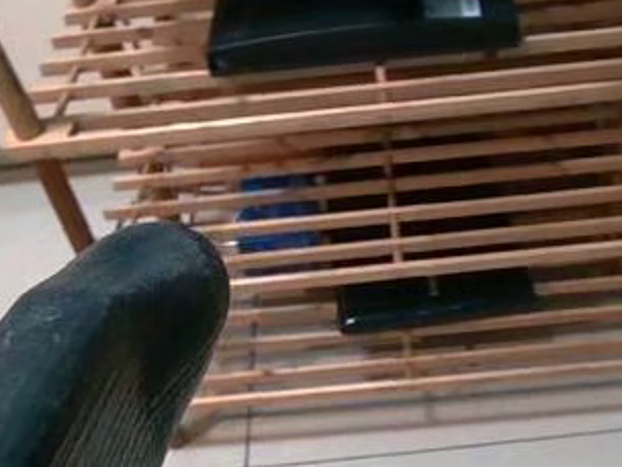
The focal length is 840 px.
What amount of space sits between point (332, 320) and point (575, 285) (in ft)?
0.942

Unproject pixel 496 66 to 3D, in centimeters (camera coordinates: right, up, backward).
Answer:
(15.3, 13.9, -67.9)

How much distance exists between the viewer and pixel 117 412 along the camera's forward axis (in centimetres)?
7.7

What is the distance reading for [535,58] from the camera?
0.691 m

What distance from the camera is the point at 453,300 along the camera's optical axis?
91.3 cm

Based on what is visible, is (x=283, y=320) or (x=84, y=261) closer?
(x=84, y=261)

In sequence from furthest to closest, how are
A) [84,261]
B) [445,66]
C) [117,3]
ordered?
[117,3], [445,66], [84,261]

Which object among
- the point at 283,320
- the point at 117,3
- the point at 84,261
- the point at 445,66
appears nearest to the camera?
the point at 84,261

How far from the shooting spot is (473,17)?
2.142ft

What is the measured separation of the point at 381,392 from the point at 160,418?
2.842 ft

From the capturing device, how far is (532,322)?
0.921m

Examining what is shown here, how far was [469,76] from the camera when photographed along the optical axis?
2.135 feet

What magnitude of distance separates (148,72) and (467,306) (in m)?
0.414

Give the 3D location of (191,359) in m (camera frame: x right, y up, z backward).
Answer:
(-0.013, -0.014, -0.099)

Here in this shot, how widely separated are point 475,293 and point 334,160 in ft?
0.700

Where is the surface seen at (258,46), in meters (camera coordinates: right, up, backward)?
(-0.041, 0.151, -0.674)

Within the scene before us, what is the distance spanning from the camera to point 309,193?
854mm

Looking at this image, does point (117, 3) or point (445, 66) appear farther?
point (117, 3)

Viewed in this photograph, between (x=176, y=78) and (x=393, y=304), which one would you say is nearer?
(x=176, y=78)

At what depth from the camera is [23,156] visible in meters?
0.684

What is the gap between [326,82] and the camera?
68.5 centimetres

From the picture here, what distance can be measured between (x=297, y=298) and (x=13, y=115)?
1.454ft

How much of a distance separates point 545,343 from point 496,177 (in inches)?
8.31
